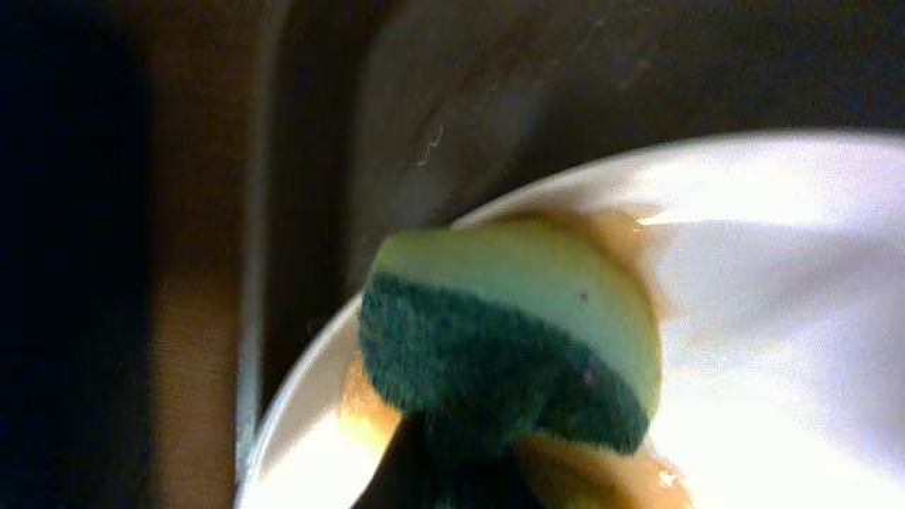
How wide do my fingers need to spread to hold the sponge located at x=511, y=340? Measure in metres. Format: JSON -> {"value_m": 0.037}
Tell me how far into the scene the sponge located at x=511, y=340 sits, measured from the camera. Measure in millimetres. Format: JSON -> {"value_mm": 74}
